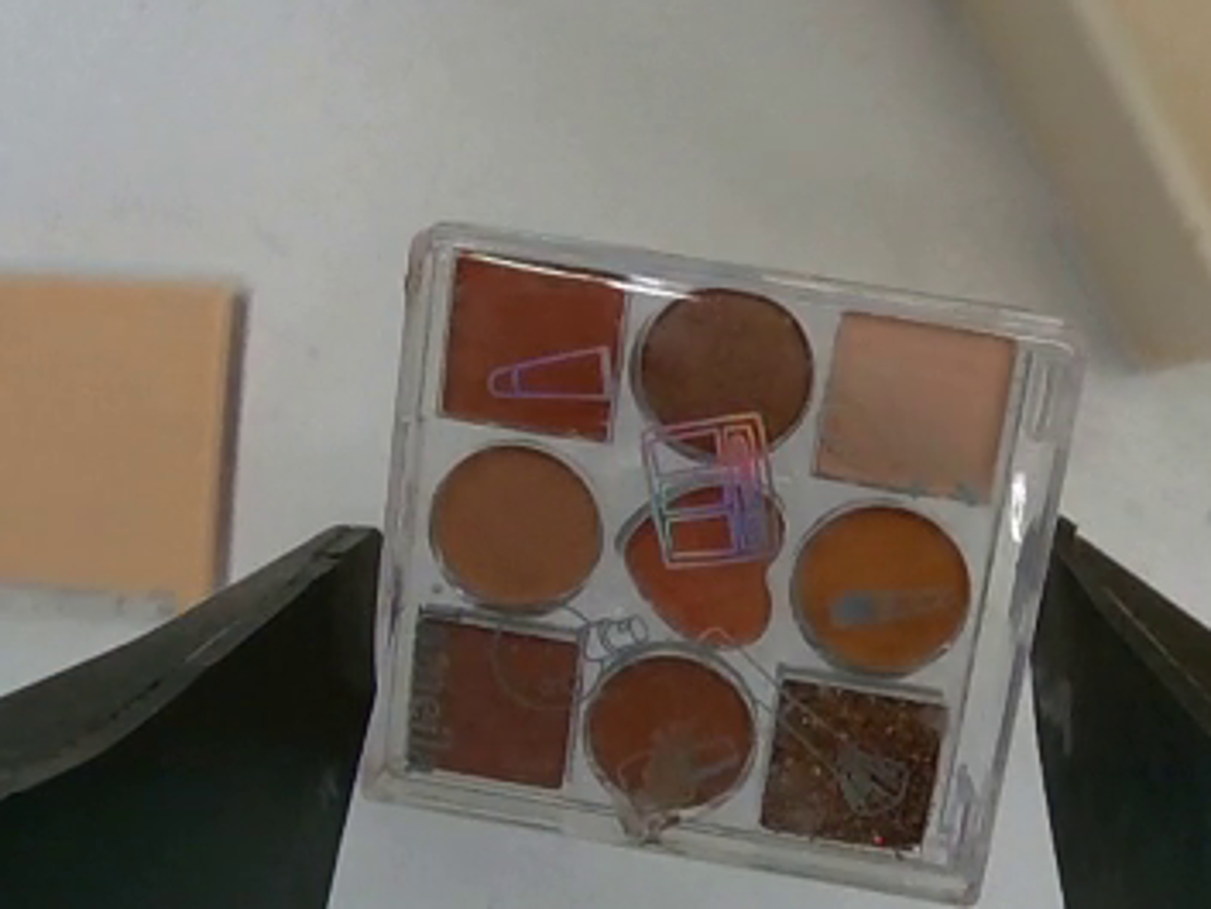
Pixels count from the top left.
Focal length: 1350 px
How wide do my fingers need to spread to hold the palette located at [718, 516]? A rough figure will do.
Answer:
roughly 6 cm
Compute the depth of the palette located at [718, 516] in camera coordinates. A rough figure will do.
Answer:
roughly 12 cm
